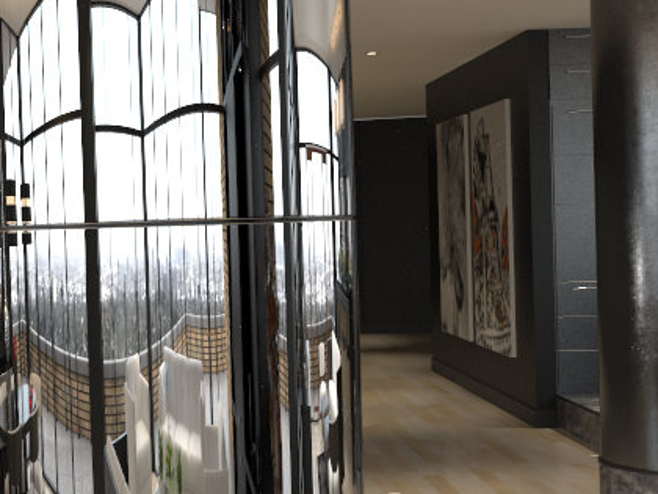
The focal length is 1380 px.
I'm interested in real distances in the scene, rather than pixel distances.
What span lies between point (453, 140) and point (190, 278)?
10.3 m

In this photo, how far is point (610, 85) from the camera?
22.9ft

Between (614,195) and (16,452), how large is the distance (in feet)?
17.4

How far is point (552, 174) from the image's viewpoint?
971 cm

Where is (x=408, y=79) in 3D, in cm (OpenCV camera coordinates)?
(71, -153, 1282)

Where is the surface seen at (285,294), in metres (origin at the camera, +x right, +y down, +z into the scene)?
(-0.06, 0.06, 1.89)

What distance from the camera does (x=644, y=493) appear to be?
688 centimetres

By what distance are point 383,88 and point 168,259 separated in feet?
39.1

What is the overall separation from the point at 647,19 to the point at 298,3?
518 cm

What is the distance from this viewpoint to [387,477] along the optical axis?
7.97 metres

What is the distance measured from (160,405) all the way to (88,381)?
118mm

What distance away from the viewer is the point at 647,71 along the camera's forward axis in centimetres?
681

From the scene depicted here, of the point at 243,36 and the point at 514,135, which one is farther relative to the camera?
the point at 514,135

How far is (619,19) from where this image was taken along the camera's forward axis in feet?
22.7

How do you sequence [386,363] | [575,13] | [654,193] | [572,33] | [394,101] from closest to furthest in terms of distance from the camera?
[654,193] < [575,13] < [572,33] < [386,363] < [394,101]

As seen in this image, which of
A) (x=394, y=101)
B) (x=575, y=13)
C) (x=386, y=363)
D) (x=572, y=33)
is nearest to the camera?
(x=575, y=13)

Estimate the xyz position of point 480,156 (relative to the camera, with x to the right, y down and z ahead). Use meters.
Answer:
(1.17, -0.71, 11.03)

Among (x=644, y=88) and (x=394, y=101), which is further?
(x=394, y=101)

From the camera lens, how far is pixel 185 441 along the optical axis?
1.85 m

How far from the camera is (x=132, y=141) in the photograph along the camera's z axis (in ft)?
6.09

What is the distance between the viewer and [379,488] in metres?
7.64

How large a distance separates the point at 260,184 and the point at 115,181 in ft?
0.65

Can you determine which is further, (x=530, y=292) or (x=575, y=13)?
(x=530, y=292)
